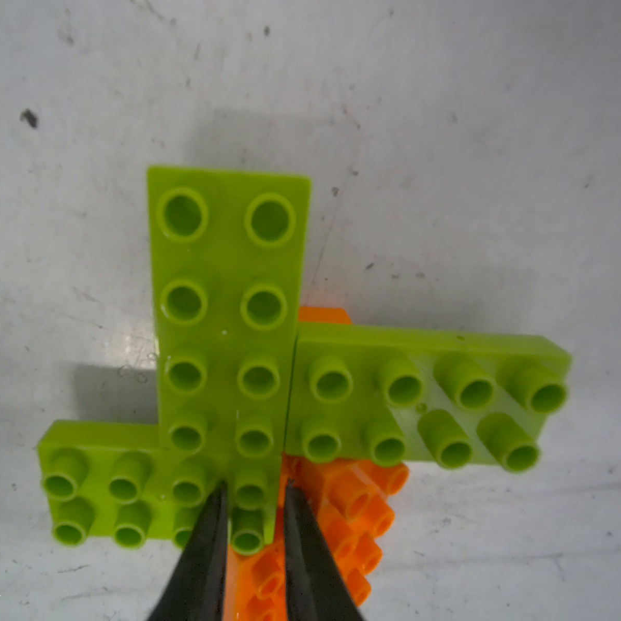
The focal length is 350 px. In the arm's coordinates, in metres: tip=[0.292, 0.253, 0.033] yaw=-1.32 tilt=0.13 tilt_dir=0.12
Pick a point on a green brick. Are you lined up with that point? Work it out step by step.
Green brick: at (118, 484)
Spot straight below the gripper: (262, 509)
Error right in the picture ~ -0.039 m
Error up in the picture ~ 0.007 m
Picture right, in the arm's axes = (cos(yaw), sin(yaw)) = (cos(-1.32), sin(-1.32)) = (0.248, -0.969)
Picture up, in the arm's axes = (-sin(yaw), cos(yaw)) = (0.969, 0.248)
Move = error right * picture right + error up * picture up = -0.039 * (0.248, -0.969) + 0.007 * (0.969, 0.248) = (-0.003, 0.040) m
Target = tip + move = (0.292, 0.253) + (-0.003, 0.040) = (0.289, 0.293) m
Length of the move = sqrt((-0.003)**2 + 0.040**2) = 0.040 m
Lined up (within 0.02 m)? 0.040 >= 0.02, so no
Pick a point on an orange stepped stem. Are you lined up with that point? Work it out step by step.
Orange stepped stem: at (354, 517)
Spot straight below the gripper: (262, 509)
Error right in the picture ~ 0.025 m
Error up in the picture ~ -0.002 m
Picture right, in the arm's axes = (cos(yaw), sin(yaw)) = (cos(-1.32), sin(-1.32)) = (0.248, -0.969)
Picture up, in the arm's axes = (-sin(yaw), cos(yaw)) = (0.969, 0.248)
Move = error right * picture right + error up * picture up = 0.025 * (0.248, -0.969) + (-0.002) * (0.969, 0.248) = (0.004, -0.025) m
Target = tip + move = (0.292, 0.253) + (0.004, -0.025) = (0.296, 0.228) m
Length of the move = sqrt(0.004**2 + (-0.025)**2) = 0.025 m
Lined up (within 0.02 m)? 0.025 >= 0.02, so no
